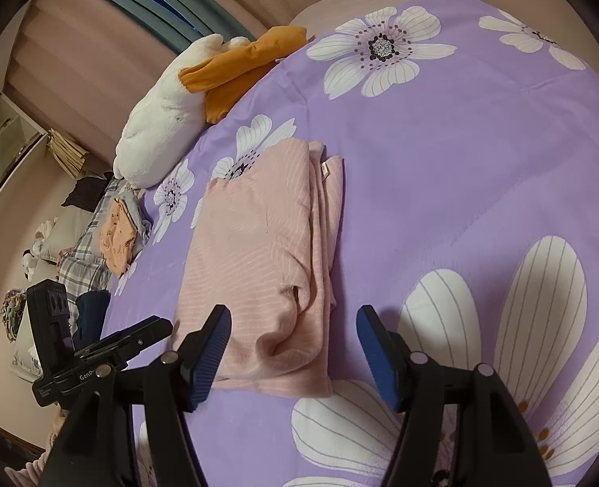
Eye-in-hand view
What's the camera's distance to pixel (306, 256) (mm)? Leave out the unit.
162
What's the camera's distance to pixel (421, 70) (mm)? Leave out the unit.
222
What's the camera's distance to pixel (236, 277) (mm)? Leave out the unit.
196
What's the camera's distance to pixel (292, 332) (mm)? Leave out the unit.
141
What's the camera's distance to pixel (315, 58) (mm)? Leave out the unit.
316
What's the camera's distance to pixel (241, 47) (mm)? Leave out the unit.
366
